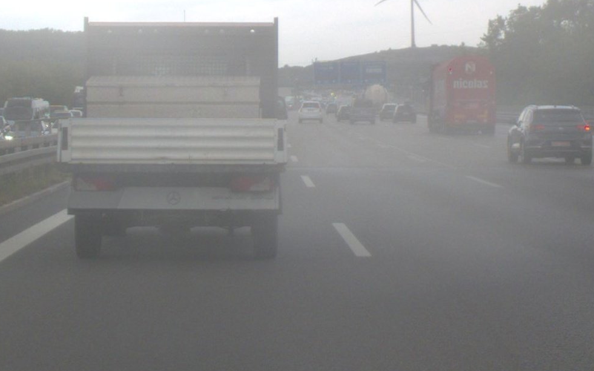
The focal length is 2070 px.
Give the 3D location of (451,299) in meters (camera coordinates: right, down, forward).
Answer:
(1.18, 0.87, 15.99)

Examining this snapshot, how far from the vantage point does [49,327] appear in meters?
14.0

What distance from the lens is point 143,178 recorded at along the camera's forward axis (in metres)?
17.4

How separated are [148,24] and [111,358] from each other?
827 centimetres

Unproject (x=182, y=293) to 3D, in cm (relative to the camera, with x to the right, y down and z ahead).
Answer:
(-91, 86, 1657)

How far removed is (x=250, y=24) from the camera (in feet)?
65.5

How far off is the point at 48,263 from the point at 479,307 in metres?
5.25

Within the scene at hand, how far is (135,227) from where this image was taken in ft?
59.8

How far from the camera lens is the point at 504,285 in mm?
17333

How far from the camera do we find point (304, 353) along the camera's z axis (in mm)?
12598

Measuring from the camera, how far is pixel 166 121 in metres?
19.2

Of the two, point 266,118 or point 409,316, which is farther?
point 266,118

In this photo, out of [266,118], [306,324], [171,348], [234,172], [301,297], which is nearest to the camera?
[171,348]

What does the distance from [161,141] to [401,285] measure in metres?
2.33

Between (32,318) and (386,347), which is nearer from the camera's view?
(386,347)

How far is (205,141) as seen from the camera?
17266 mm

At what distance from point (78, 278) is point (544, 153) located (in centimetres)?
3581

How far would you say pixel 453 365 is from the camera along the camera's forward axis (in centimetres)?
1199

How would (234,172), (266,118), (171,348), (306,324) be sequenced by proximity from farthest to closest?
(266,118)
(234,172)
(306,324)
(171,348)

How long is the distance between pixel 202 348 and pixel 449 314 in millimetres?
2869

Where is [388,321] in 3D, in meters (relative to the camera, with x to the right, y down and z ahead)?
(0.63, 0.93, 14.29)

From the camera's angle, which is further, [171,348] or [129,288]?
[129,288]

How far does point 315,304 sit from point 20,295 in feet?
8.03
